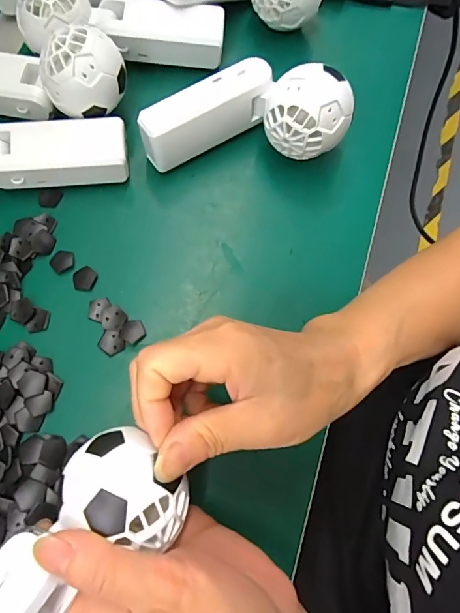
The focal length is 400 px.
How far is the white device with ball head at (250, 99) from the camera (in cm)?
30.6
